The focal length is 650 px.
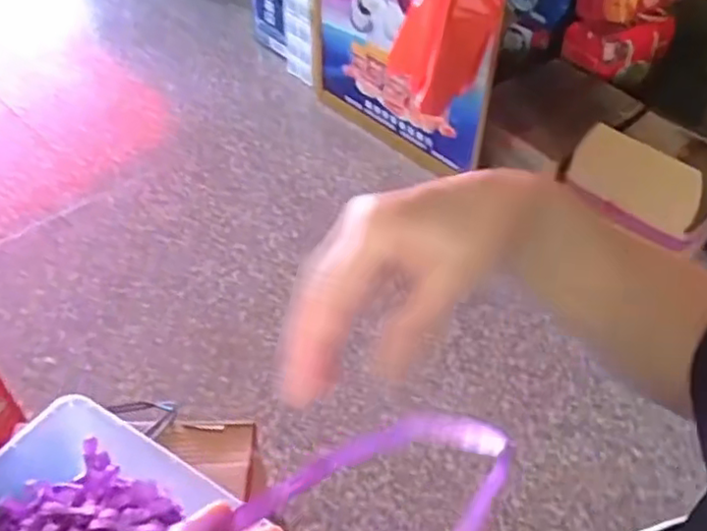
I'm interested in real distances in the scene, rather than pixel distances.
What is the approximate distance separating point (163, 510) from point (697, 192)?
1155 millimetres

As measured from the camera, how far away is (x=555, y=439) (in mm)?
1165

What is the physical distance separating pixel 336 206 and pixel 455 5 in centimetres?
54.7

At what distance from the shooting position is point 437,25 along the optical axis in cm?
130.5

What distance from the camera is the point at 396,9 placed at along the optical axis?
1500 mm

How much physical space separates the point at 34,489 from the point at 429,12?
103.9 cm

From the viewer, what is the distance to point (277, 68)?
2091 mm

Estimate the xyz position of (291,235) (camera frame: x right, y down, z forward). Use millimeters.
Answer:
(-140, -71, 1524)

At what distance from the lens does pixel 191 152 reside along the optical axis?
5.855 ft

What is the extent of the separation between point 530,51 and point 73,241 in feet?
4.82

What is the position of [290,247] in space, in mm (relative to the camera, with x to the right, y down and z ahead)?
(-139, -43, 1493)

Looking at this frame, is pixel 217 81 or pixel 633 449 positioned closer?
pixel 633 449

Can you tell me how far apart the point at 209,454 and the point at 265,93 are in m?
1.45

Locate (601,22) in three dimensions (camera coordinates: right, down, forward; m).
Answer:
(0.746, -0.734, 1.854)

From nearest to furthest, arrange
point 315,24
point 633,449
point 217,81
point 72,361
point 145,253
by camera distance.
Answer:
point 633,449
point 72,361
point 145,253
point 315,24
point 217,81

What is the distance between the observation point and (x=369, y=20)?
5.275 feet

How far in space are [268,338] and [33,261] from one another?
0.57 m

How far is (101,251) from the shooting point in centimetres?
151.0

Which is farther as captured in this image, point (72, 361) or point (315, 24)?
point (315, 24)

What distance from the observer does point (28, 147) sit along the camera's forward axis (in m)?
1.76

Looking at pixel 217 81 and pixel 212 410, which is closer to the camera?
pixel 212 410

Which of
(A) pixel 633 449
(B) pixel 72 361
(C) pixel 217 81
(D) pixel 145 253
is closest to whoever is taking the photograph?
(A) pixel 633 449

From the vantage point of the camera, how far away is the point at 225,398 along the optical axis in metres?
1.21
